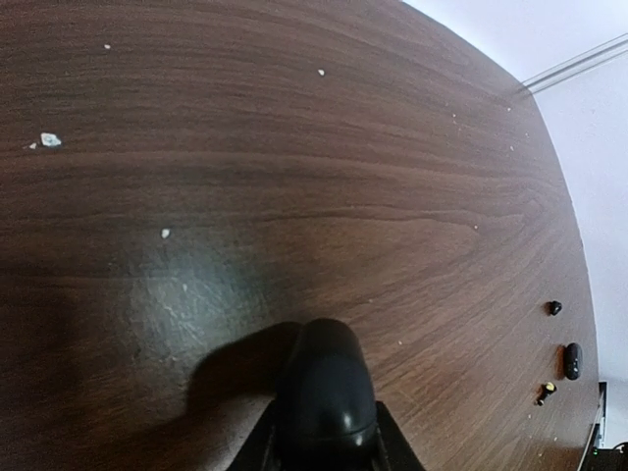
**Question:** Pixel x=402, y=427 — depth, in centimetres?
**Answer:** Approximately 14.7 cm

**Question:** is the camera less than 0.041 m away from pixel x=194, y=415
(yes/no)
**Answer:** No

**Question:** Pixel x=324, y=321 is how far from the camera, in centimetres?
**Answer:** Approximately 10.5 cm

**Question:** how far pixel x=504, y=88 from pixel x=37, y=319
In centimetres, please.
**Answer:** Approximately 54.9 cm

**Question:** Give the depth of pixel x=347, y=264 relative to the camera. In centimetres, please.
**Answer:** Approximately 14.8 cm

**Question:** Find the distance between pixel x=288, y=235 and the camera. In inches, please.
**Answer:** Approximately 5.2 in

